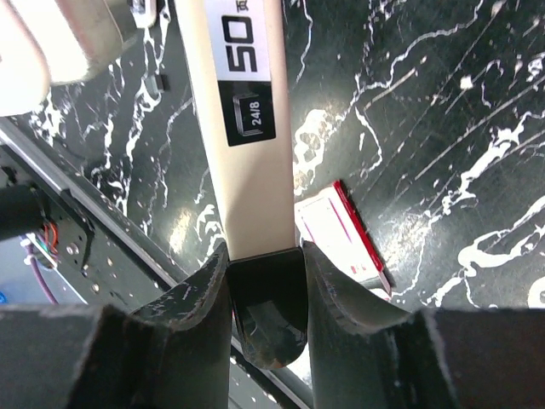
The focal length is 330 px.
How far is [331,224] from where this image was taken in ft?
0.750

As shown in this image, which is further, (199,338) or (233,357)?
(233,357)

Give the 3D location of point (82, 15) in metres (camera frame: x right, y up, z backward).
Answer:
(-0.042, 0.042, -0.072)

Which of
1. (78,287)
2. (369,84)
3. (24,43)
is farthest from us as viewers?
(78,287)

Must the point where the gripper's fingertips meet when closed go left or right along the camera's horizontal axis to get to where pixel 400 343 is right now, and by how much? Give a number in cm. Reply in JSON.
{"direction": "right", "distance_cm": 1.9}

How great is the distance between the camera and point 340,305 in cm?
7.9

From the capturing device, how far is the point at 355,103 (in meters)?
0.211

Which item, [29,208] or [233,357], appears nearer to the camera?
[233,357]

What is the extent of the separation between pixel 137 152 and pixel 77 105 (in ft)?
0.321

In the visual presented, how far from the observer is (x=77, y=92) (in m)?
0.343

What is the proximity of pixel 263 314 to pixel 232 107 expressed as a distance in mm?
75

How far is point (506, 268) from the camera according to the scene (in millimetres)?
193

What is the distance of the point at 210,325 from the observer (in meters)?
0.086

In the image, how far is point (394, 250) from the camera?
22.3 cm

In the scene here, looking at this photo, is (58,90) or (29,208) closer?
(58,90)

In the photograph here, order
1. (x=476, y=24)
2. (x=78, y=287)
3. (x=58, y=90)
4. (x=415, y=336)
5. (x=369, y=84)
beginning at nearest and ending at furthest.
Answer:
(x=415, y=336), (x=476, y=24), (x=369, y=84), (x=58, y=90), (x=78, y=287)

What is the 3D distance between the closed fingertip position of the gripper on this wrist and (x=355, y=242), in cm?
9.3

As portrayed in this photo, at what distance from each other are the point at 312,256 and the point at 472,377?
90mm

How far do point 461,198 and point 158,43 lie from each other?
259mm

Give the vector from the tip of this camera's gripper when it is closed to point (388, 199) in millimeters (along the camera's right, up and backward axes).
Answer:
(75, 25, -67)

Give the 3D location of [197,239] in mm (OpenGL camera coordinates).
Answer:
(-73, -30, -311)

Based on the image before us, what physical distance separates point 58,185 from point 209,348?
41.2 cm

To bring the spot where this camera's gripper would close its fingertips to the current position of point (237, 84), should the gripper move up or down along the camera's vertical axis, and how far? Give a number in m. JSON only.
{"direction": "up", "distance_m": 0.054}

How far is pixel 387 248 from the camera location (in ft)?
0.737

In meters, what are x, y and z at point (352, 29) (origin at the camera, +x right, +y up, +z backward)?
(0.046, 0.109, -0.201)

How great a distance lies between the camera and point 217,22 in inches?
3.34

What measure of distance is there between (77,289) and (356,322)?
47.9 cm
